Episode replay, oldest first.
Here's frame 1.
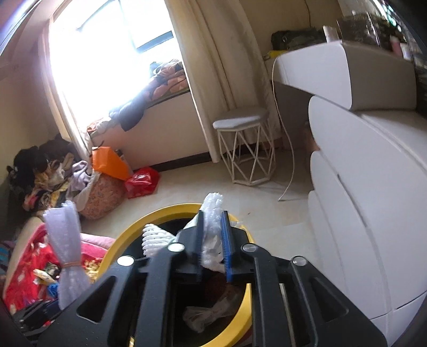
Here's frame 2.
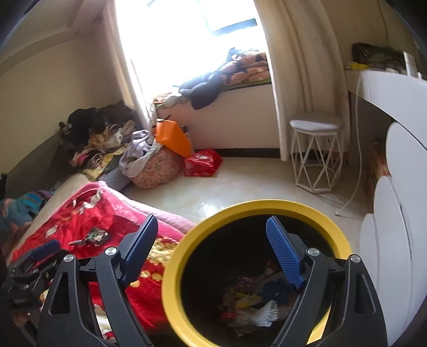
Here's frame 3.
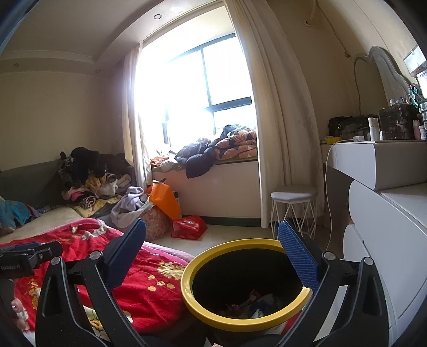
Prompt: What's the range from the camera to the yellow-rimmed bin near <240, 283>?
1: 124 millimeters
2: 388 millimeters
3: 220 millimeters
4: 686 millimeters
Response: 2: 388 millimeters

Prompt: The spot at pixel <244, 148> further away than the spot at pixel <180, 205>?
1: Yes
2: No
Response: 2: No

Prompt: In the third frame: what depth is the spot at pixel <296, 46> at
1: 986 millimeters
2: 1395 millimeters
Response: 1: 986 millimeters

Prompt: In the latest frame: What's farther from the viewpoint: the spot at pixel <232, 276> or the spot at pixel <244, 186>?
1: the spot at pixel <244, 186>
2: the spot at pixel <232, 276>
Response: 1: the spot at pixel <244, 186>

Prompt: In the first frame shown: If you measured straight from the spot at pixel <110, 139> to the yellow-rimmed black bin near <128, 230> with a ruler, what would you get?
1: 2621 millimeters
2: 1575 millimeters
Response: 2: 1575 millimeters

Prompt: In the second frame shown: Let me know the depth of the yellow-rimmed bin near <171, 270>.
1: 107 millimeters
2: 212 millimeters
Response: 2: 212 millimeters

